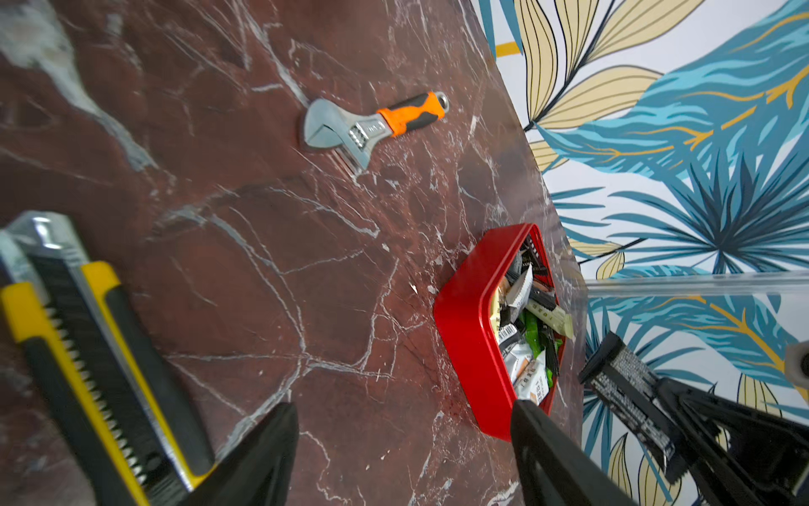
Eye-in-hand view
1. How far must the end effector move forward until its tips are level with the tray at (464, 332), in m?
Looks like 0.144 m.
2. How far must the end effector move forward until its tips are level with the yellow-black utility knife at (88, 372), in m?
Looks like 0.016 m.
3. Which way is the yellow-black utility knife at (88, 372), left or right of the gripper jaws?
It's left for the yellow-black utility knife at (88, 372).
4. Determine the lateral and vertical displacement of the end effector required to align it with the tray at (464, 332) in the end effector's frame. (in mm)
Shift 58 mm to the right and 96 mm down.
